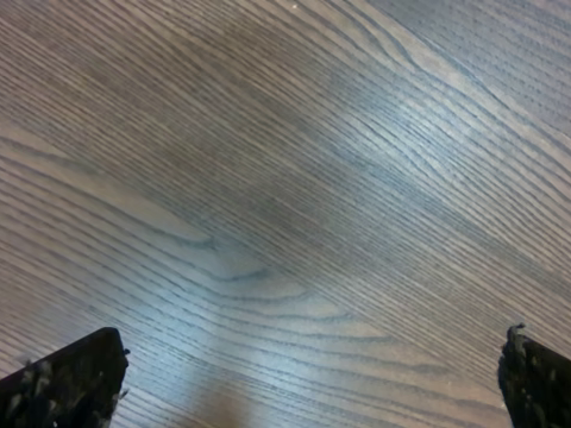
**the depth at the point at (400, 68), in cm? Digits only.**
21.5

**depth from camera for the point at (369, 149)
Use cm. Digits only.**
22.6

**I need to know if the point at (538, 162) is closer than 46 cm to the camera. Answer yes or no.**
Yes.

**The point at (481, 133) or the point at (142, 375): which one is nearer the camera?**
point at (481, 133)

**What's the depth of the point at (558, 341) in this frame, in cm? Digits only.**
24.6

**Check whether the distance from the camera to the point at (543, 335) is below 10 cm. Answer yes or no.**
No.

**Kindly provide the distance between the point at (538, 162) and the point at (369, 149). Use cm. Digits only.**
10.4

